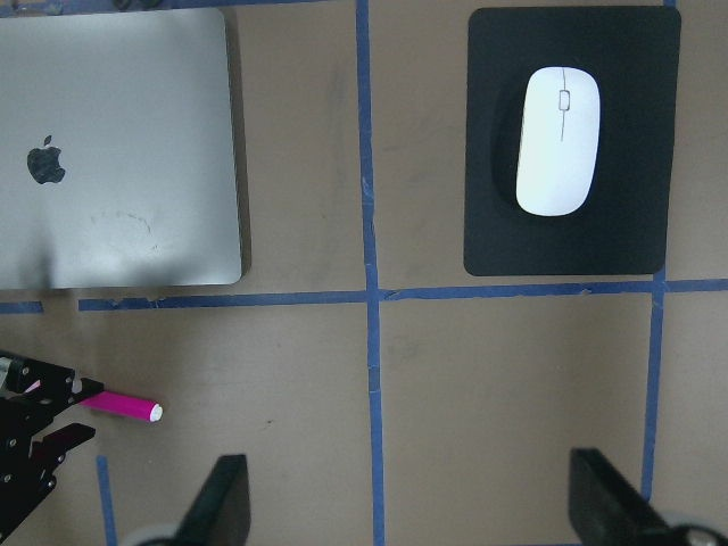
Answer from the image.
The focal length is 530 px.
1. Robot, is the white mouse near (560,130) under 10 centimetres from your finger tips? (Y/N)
N
